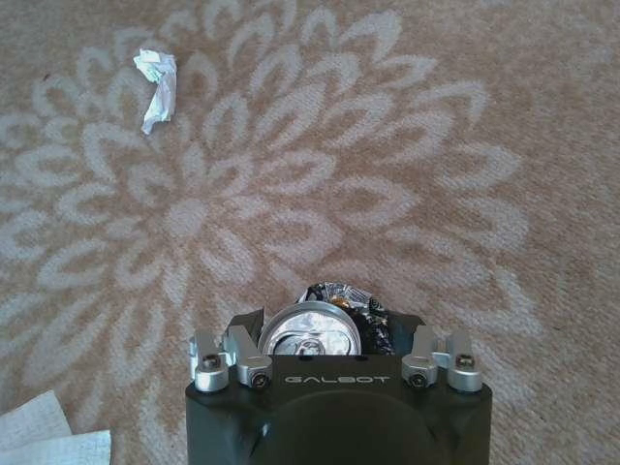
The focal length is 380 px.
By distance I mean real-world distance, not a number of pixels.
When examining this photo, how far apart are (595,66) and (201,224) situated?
292mm

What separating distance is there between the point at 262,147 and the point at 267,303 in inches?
4.49

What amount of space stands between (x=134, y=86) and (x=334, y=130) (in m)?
0.176

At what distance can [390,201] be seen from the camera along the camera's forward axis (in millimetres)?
247

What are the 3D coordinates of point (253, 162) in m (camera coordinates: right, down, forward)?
(-0.037, -0.052, 0.269)

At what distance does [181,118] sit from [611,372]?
1.035 ft

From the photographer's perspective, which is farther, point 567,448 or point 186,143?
point 186,143

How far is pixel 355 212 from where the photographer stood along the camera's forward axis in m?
0.247

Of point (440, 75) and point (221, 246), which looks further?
point (440, 75)

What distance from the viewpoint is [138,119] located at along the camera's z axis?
0.299 m

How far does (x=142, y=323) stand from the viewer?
0.233 meters

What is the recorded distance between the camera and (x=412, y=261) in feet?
0.754

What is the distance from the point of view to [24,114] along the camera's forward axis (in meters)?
0.328

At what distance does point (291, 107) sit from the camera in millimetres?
286

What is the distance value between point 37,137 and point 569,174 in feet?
1.317

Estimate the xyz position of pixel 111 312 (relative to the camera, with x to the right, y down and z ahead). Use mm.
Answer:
(-123, 49, 238)

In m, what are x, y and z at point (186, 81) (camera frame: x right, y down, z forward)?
(-0.096, -0.124, 0.305)

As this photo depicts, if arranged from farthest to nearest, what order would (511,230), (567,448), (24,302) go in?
(24,302) → (511,230) → (567,448)

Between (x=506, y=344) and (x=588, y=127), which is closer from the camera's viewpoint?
(x=506, y=344)

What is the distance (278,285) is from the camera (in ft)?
0.760

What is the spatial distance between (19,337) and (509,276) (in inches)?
12.19

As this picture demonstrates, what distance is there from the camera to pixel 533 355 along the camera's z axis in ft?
0.659

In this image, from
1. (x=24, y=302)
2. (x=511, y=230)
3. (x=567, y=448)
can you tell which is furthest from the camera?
(x=24, y=302)
